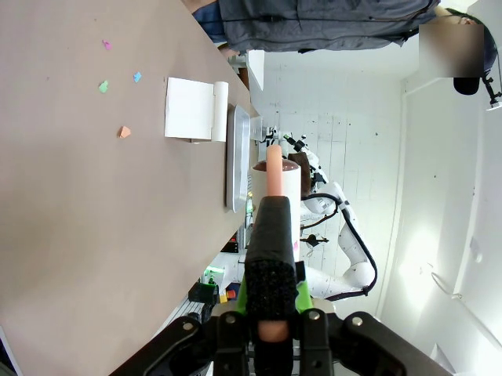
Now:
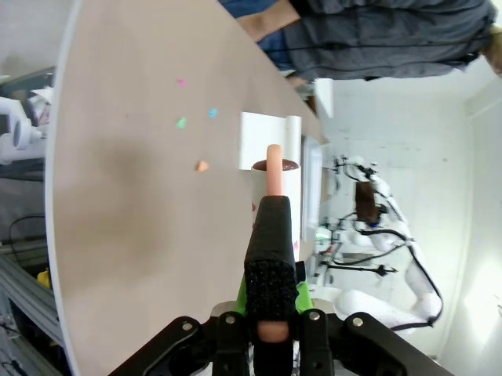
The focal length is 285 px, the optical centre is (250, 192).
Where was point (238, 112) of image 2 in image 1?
[164, 77]
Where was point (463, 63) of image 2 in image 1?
[402, 38]
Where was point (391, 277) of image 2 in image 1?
[322, 247]
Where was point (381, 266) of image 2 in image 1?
[312, 236]
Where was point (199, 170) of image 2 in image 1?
[121, 136]
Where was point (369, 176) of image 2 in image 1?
[299, 149]
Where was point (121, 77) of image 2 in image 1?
[42, 38]
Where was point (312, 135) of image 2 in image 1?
[242, 106]
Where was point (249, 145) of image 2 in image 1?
[175, 111]
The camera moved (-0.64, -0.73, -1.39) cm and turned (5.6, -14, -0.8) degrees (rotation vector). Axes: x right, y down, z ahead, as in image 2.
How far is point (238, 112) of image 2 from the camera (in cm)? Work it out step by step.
Match in image 1: (164, 77)
Lens distortion: too large to triangulate
Depth ≈ 47.4 cm
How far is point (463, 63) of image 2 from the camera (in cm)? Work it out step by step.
Match in image 1: (402, 38)
Lens distortion: too large to triangulate
Depth ≈ 58.3 cm
